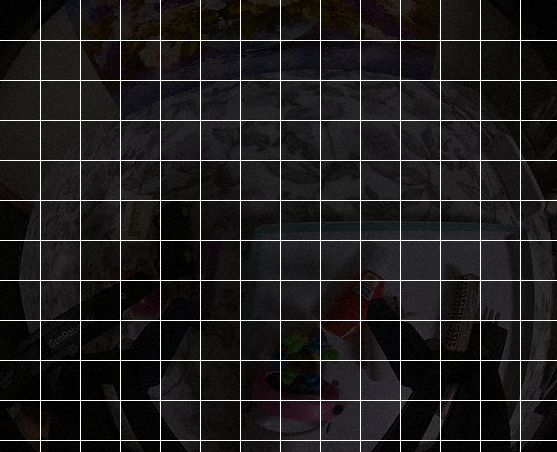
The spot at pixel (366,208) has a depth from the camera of 17.2 cm.
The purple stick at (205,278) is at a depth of 16.7 cm.
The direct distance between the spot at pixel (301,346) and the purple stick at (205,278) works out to 9.5 cm.
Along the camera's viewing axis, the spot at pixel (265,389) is 10.5 cm out.
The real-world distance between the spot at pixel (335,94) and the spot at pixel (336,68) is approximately 7.9 cm.
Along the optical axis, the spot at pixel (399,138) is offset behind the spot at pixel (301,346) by 7.5 cm.
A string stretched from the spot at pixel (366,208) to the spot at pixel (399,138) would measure 10.4 cm.
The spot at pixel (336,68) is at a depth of 24.1 cm.
